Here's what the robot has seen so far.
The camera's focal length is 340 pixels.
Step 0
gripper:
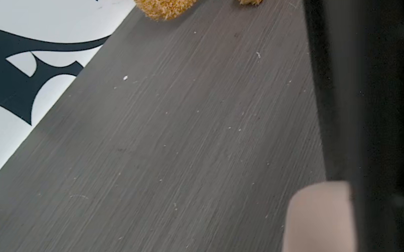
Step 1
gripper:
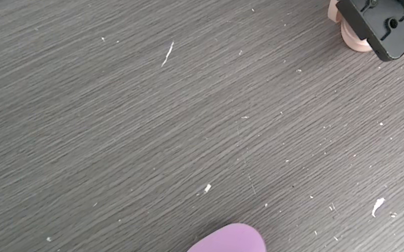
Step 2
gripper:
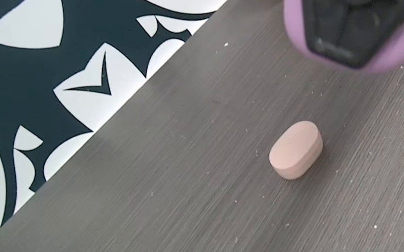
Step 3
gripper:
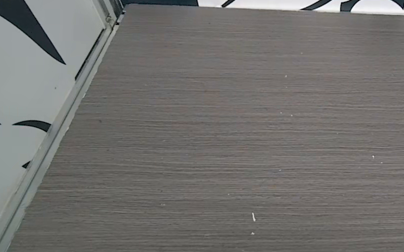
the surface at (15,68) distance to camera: 544 mm
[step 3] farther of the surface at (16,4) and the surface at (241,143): The surface at (16,4)
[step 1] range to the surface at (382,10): 173 mm
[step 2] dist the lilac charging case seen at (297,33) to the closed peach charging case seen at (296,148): 250 mm
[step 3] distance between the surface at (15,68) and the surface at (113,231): 264 mm
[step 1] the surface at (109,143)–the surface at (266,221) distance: 138 mm
